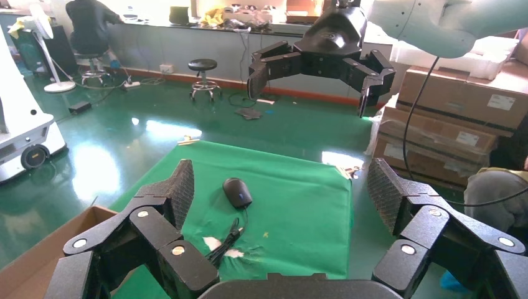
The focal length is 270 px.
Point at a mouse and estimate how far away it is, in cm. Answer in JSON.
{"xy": [235, 188], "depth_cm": 68.9}
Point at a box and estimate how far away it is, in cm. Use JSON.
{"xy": [26, 274], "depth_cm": 50.2}
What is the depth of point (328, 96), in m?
3.234
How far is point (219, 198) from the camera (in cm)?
71.2
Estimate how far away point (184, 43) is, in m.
3.470
